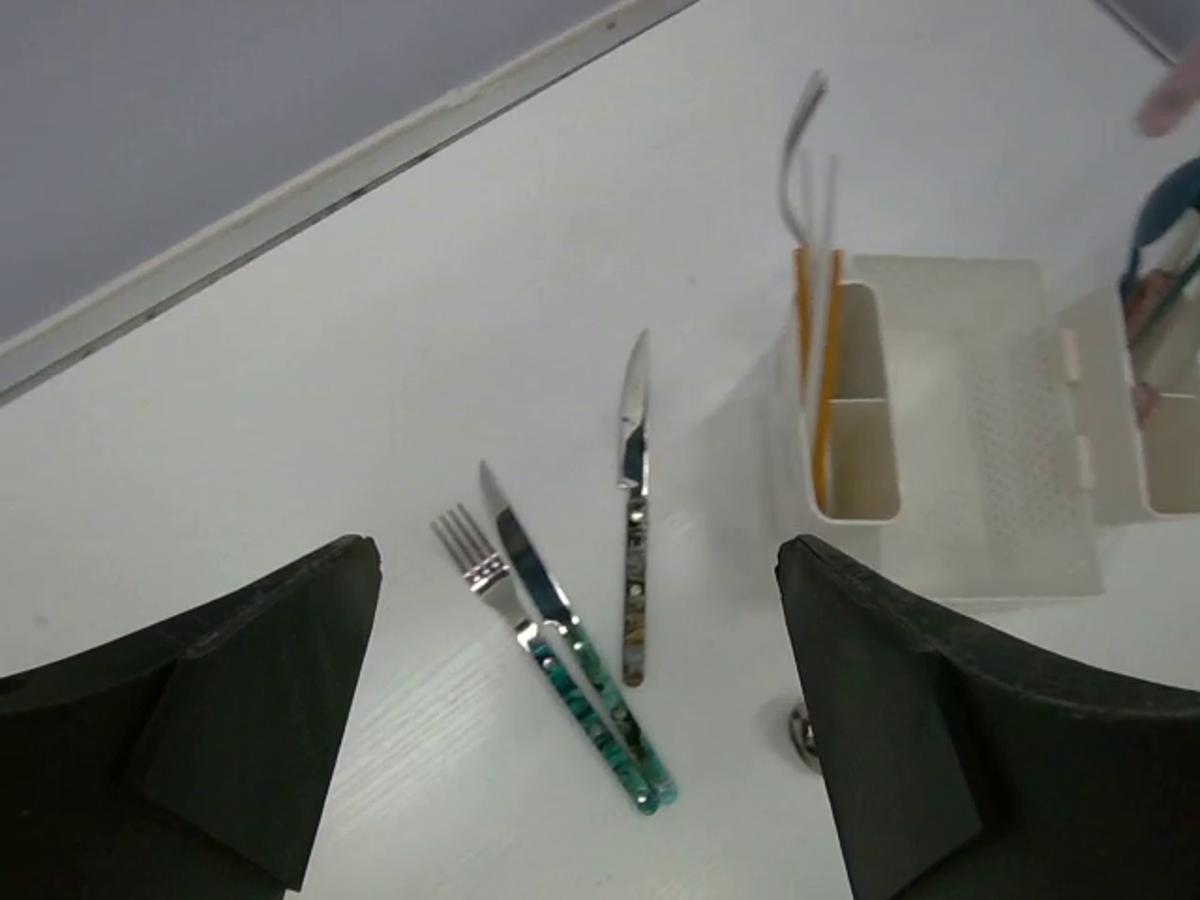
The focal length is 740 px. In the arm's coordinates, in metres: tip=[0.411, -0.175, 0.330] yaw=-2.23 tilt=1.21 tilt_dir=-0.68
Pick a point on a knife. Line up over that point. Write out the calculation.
Knife: at (552, 604)
Where the gripper would land: (569, 649)
Gap right in the image ≈ -0.011 m
Gap up in the image ≈ 0.027 m
Image right, in the arm's axes = (cos(yaw), sin(yaw)) = (cos(-2.23), sin(-2.23)) = (-0.612, -0.790)
Image up, in the arm's axes = (-sin(yaw), cos(yaw)) = (0.790, -0.612)
Move = gap right × image right + gap up × image up = -0.011 × (-0.612, -0.790) + 0.027 × (0.790, -0.612) = (0.028, -0.008) m
Target = tip + move = (0.411, -0.175) + (0.028, -0.008) = (0.439, -0.183) m
Distance to move = √(0.028² + (-0.008)²) = 0.029 m
Lined up before moving (within 0.02 m)? 0.029 ≥ 0.02, so no
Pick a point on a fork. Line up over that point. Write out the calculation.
Fork: at (484, 572)
Where the gripper would land: (569, 649)
Gap right in the image ≈ -0.053 m
Gap up in the image ≈ 0.046 m
Image right, in the arm's axes = (cos(yaw), sin(yaw)) = (cos(-2.23), sin(-2.23)) = (-0.612, -0.790)
Image up, in the arm's axes = (-sin(yaw), cos(yaw)) = (0.790, -0.612)
Move = gap right × image right + gap up × image up = -0.053 × (-0.612, -0.790) + 0.046 × (0.790, -0.612) = (0.069, 0.014) m
Target = tip + move = (0.411, -0.175) + (0.069, 0.014) = (0.480, -0.161) m
Distance to move = √(0.069² + 0.014²) = 0.070 m
Lined up before moving (within 0.02 m)? 0.070 ≥ 0.02, so no
